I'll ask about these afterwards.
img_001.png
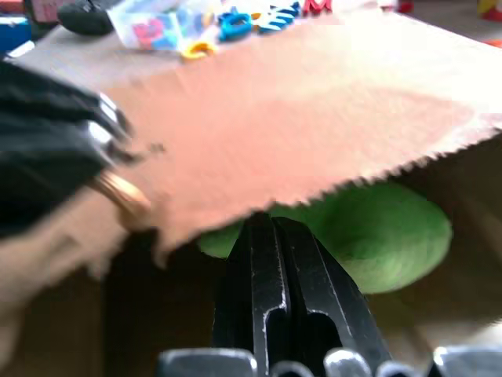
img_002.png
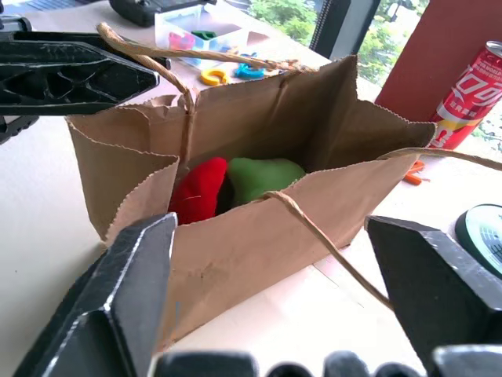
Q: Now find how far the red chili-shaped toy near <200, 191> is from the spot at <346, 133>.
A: Around 14.5 centimetres.
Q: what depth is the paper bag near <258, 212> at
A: Around 16.3 centimetres.
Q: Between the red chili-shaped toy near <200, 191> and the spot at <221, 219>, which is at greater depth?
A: The red chili-shaped toy near <200, 191>.
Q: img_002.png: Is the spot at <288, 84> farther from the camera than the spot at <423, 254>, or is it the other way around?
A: The spot at <288, 84>.
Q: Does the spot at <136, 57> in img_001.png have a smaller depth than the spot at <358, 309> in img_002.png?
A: No.
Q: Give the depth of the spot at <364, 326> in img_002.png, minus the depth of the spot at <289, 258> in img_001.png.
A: 18.5 centimetres.
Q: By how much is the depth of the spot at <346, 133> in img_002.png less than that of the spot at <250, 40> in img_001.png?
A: 8.8 centimetres.
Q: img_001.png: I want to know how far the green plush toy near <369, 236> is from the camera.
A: Around 11.0 centimetres.
